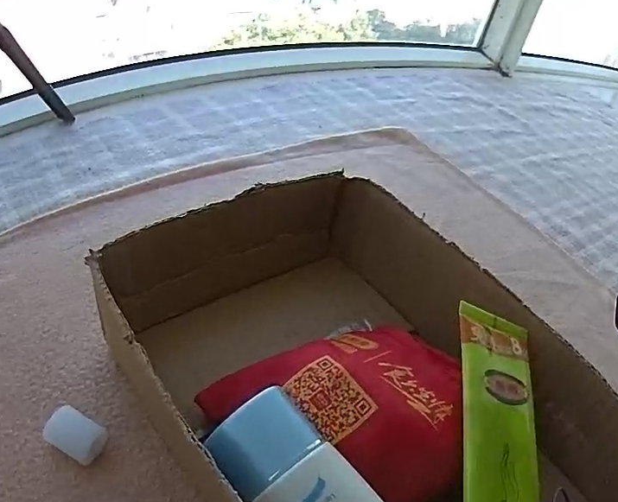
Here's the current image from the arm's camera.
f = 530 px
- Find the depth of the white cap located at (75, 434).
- Its depth is about 22.6 cm.
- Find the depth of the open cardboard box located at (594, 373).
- Its depth is about 22.8 cm.
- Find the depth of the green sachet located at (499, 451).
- Its depth is about 20.5 cm.
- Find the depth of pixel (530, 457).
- Its depth is about 21.0 cm.
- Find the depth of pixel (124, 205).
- Its depth is about 38.8 cm.
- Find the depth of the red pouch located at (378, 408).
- Its depth is about 21.1 cm.
